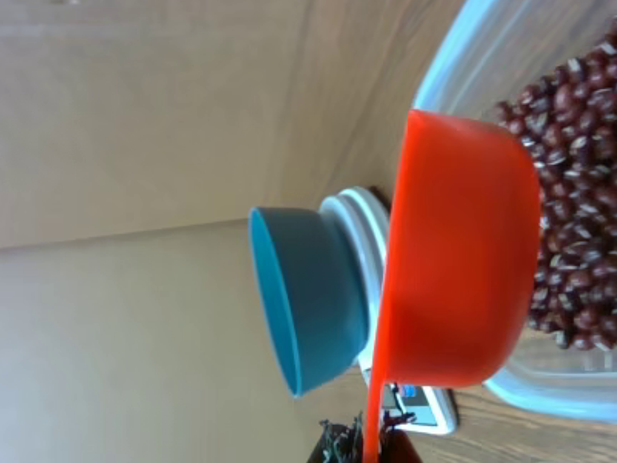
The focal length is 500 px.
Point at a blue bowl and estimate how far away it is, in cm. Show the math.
Position in the image: (306, 266)
Endpoints: (292, 210), (332, 378)
Apparent size = sqrt((332 - 292)^2 + (378 - 210)^2) = 173 px
True size: about 13.7 cm
Distance from the camera = focal length * true size / apparent size = 500 * 13.7 / 173 = 39.6 cm
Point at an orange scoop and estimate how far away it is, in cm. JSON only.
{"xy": [463, 242], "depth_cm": 9.3}
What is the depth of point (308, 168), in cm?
66.0
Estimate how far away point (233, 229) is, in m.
1.184
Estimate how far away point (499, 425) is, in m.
0.318
